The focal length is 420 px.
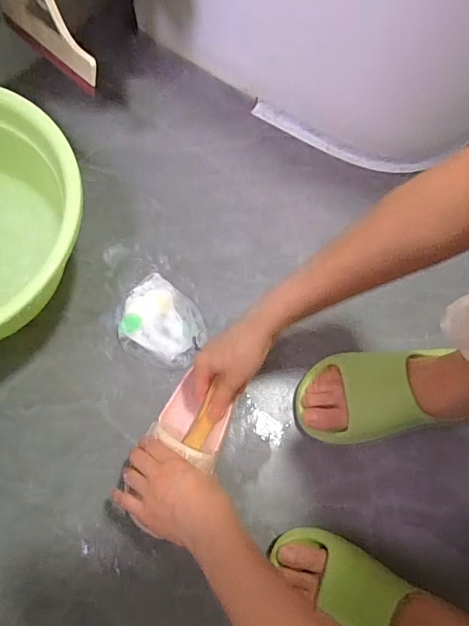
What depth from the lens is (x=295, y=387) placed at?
22.44 inches

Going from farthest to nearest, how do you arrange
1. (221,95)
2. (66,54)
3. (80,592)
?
1. (221,95)
2. (66,54)
3. (80,592)

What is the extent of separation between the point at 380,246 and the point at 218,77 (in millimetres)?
547

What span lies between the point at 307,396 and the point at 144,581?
300 millimetres

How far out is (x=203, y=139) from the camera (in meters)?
0.731

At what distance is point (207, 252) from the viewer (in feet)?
2.097

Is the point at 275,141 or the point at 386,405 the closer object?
the point at 386,405

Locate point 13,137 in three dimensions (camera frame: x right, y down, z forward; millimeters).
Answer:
(-307, -237, 592)

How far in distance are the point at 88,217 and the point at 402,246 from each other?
1.491ft

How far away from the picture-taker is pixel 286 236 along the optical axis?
656 millimetres

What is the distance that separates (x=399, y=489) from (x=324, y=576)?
0.155 metres

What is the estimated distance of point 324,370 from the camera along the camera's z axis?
0.550 m

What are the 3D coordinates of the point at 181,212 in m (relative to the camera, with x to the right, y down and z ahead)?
(-0.085, -0.148, 0.667)

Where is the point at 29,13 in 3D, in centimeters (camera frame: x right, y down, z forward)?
(-29.5, -41.8, 63.5)

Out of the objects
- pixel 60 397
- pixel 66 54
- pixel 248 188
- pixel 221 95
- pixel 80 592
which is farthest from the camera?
pixel 221 95

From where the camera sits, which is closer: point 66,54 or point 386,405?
point 386,405

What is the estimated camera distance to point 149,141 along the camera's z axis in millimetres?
719

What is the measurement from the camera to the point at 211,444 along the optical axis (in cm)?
49.9

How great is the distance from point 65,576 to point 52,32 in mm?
709

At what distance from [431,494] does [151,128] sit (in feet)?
2.233

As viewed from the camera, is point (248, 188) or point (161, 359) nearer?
point (161, 359)

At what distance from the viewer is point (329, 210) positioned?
0.683 meters

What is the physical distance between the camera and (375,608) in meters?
0.412
